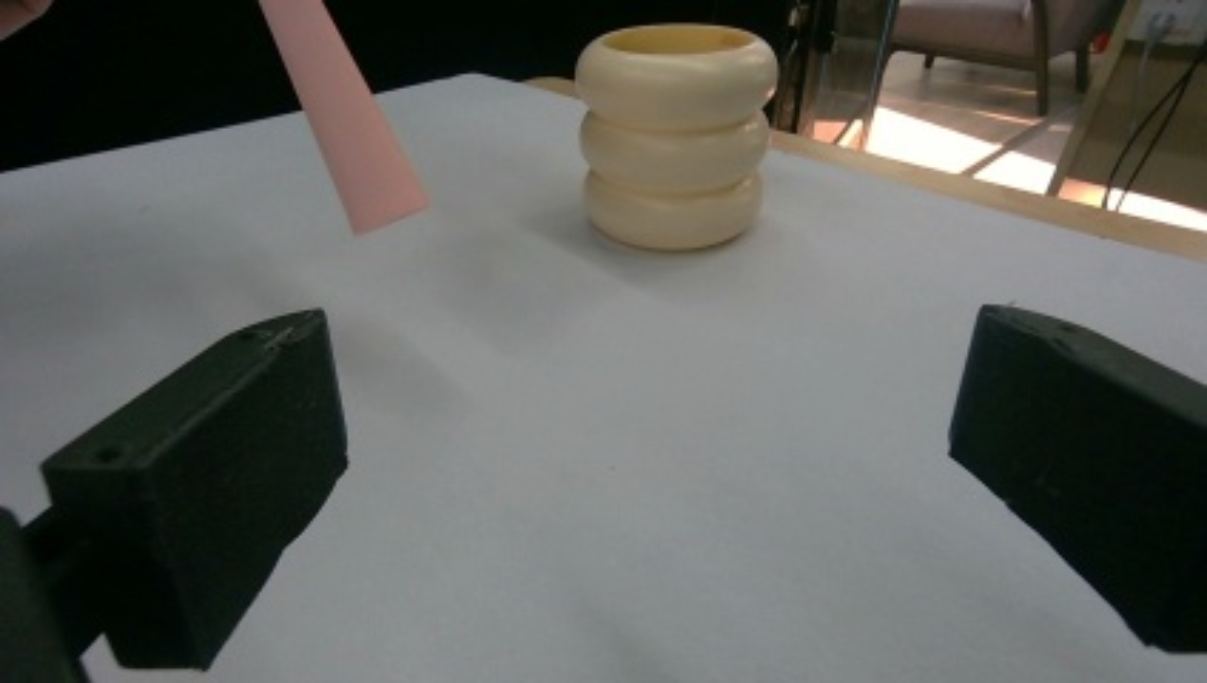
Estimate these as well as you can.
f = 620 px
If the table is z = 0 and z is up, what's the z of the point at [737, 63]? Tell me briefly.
Relative to the table, the height of the point at [737, 63] is 0.095 m.

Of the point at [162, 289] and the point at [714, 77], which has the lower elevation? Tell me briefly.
Of the point at [162, 289] and the point at [714, 77], the point at [162, 289] is lower.

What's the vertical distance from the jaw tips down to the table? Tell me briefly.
The fingertips are 0.090 m off the table.

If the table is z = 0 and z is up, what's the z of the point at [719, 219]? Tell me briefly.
Measured up from the table, the point at [719, 219] is at 0.020 m.

